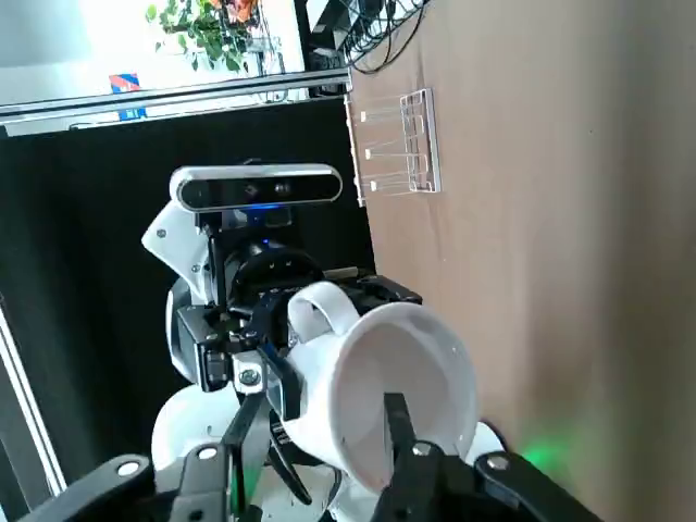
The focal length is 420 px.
Guess how far pixel (246, 123) is from the lens. Use metres. 1.43 meters
Is the camera closer to pixel (382, 322) than to pixel (525, 319)? yes
dist pixel (450, 106) to pixel (408, 104)? Use metres. 0.18 meters
From the camera's viewpoint, is pixel (140, 359) closer in than pixel (408, 104)? no
Can you estimate how far pixel (514, 507) is from pixel (246, 123)? Use metres. 1.49 meters
